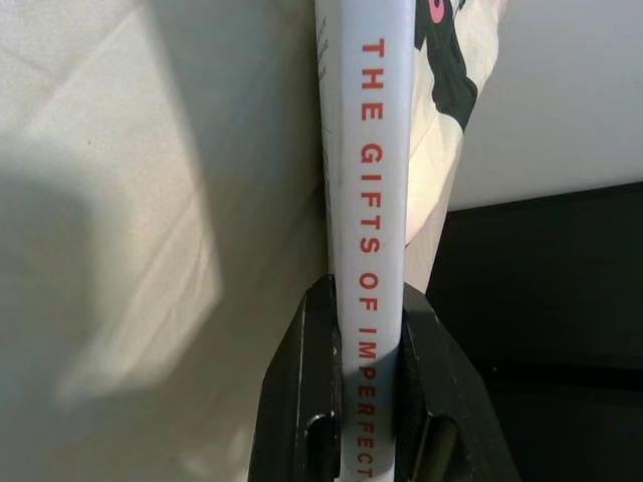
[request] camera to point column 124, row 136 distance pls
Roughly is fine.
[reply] 8 cm.
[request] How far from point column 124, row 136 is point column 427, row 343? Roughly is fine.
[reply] 7 cm.
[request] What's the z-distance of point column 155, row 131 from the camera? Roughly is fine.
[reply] 9 cm.
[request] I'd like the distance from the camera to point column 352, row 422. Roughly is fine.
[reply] 8 cm.
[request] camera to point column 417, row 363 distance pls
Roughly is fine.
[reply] 7 cm.
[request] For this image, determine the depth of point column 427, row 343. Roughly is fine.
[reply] 7 cm.
